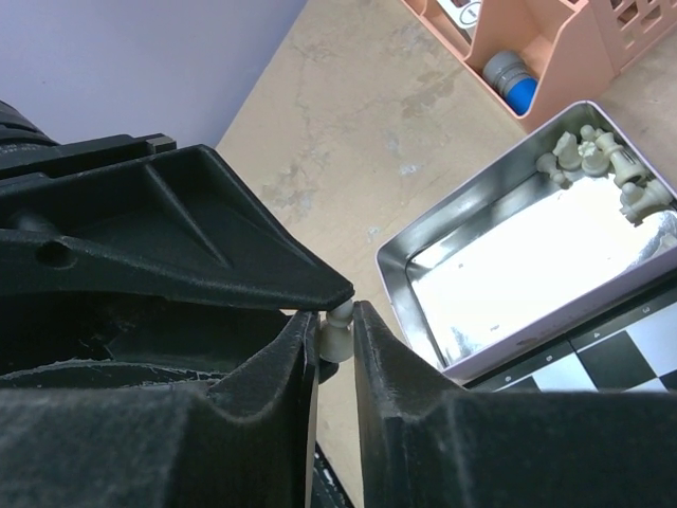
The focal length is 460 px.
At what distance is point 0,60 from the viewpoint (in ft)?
1.706

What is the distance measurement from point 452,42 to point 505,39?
0.045 meters

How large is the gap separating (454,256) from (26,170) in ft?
1.017

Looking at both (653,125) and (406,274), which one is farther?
(406,274)

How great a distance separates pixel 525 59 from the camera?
386 millimetres

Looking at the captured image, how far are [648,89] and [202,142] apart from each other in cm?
56.9

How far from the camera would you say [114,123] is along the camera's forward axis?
620 mm

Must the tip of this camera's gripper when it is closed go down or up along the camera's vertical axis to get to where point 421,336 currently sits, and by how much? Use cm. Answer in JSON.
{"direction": "down", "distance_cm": 4.8}

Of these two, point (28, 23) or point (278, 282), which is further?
point (28, 23)

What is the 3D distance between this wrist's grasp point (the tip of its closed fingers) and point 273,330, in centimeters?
2.2

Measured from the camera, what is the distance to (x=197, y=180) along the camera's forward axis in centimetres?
16.2

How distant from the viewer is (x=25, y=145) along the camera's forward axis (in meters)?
0.175

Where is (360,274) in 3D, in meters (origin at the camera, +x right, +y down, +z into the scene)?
(0.021, 0.020, 0.448)

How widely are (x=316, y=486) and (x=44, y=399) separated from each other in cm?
43.2

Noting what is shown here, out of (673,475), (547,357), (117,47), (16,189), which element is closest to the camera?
(673,475)

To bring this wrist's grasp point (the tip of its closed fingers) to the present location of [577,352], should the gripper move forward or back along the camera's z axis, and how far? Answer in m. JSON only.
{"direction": "forward", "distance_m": 0.144}

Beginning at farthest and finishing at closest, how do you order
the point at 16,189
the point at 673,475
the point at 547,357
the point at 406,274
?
the point at 406,274 > the point at 547,357 > the point at 16,189 > the point at 673,475

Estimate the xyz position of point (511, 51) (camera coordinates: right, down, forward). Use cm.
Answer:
(13.8, -16.2, 36.7)

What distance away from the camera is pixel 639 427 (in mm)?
32

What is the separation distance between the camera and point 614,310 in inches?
11.27

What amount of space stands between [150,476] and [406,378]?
5.8cm

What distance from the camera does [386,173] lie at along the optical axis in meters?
0.458

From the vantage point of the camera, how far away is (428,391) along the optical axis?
0.076 meters

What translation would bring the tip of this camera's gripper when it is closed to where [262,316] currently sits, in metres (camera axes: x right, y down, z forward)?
(-0.024, 0.003, 0.003)

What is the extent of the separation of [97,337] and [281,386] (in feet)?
0.332

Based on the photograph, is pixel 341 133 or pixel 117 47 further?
pixel 117 47

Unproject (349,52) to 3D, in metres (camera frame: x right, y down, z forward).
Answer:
(0.013, -0.236, 0.540)
